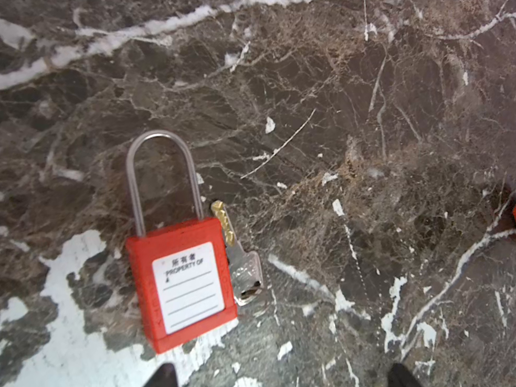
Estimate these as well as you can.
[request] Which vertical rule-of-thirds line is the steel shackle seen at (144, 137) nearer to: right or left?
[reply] left
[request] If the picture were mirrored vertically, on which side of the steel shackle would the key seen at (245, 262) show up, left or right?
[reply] right
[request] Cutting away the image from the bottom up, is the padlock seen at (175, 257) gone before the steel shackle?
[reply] yes
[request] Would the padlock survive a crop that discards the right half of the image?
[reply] yes
